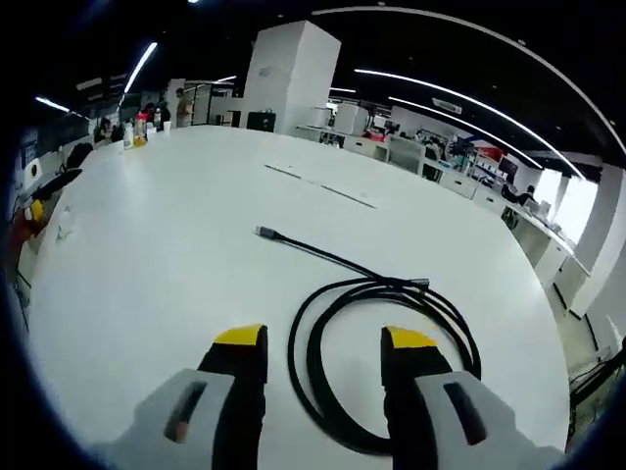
[request] Which one's further back, point (x=194, y=336) or point (x=341, y=166)?
[reply] Point (x=341, y=166).
[request] For the log: distance between point (x=379, y=277) and point (x=295, y=133)?
[reply] 3119 mm.
[request] Please report the distance between the lens and point (x=366, y=372).
[reply] 117 mm.
[request] If you stretched a string from point (x=366, y=372) straight to point (x=194, y=336), how long would it be?
[reply] 124 mm.
[request] What is the depth value of point (x=179, y=363)?
[reply] 96 mm.
[request] how far away is point (x=379, y=277) from the camera in this shot
[reply] 196 mm.
